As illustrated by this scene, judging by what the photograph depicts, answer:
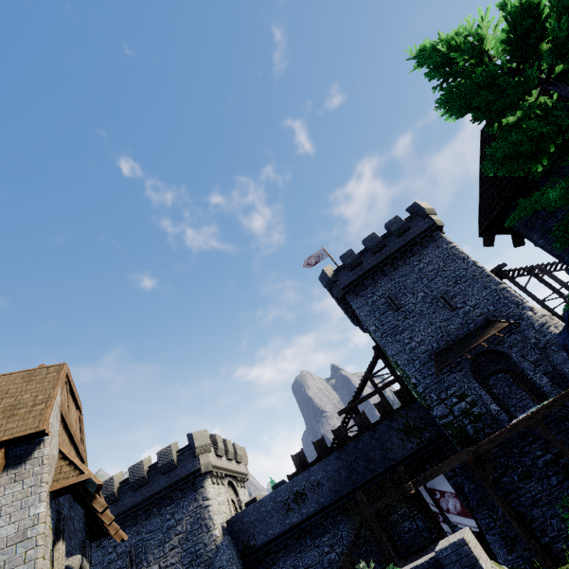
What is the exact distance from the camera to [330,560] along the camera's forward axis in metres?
20.4

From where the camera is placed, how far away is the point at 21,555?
5675 mm

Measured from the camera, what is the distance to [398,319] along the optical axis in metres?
24.0

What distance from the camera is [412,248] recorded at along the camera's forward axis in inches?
1016

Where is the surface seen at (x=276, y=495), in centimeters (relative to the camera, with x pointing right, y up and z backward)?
(-52, -1618, -2314)

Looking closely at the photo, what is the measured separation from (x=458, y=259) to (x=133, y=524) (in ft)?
107

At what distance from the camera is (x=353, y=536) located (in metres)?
18.9

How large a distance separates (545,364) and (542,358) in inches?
14.8

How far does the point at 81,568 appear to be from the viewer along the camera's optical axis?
8.02m

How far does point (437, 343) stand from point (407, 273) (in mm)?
6336

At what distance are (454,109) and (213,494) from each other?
28385 mm

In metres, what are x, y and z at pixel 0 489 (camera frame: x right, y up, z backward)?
(-5.75, -4.17, -6.26)

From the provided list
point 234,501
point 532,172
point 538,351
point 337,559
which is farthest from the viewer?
point 234,501

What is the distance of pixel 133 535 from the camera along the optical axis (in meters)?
23.1

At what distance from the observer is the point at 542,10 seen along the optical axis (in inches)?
222

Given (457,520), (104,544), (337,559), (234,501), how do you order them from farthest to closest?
(234,501) > (104,544) > (337,559) > (457,520)

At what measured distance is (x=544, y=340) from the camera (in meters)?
19.0

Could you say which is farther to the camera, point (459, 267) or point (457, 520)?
point (459, 267)

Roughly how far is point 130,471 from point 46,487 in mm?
22677

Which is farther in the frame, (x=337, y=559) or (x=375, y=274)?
(x=375, y=274)

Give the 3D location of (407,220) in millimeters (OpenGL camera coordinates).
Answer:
(11129, 5770, -27019)

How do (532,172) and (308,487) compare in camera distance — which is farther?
(308,487)

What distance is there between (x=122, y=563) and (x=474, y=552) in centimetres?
2566
